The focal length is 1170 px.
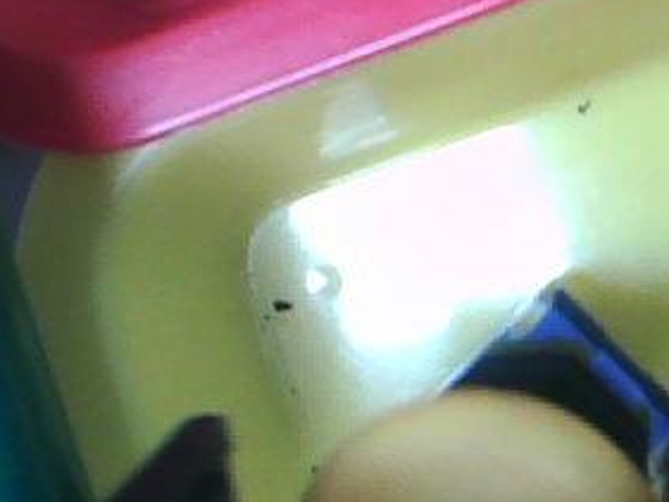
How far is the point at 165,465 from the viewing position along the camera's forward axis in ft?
0.339

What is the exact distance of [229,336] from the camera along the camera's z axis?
192 mm

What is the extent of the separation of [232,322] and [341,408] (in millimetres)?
23

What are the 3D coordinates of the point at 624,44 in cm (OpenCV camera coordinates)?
(4.4, -3.1, 17.2)

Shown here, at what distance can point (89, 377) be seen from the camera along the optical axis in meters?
0.167

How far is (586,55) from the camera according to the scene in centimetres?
17.2

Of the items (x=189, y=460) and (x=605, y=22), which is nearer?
(x=189, y=460)

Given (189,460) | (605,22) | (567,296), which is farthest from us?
(567,296)

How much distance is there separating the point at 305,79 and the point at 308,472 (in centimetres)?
6.9

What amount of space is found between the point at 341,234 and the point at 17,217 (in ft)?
0.168

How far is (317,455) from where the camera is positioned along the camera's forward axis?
196 millimetres

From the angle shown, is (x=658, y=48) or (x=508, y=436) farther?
(x=658, y=48)

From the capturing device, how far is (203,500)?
0.336 feet

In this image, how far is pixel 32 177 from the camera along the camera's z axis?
0.170m

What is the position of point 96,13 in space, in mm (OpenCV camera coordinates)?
(-38, -38, 190)

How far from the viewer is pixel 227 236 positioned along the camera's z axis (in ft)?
0.629

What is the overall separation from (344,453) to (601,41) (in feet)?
0.272

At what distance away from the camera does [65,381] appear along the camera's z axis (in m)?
0.164

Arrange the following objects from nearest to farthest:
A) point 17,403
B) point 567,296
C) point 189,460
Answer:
point 189,460
point 17,403
point 567,296

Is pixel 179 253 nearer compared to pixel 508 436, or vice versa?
pixel 508 436

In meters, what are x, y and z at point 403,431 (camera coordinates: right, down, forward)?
(0.007, 0.017, 0.112)

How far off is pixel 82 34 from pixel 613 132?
0.272ft
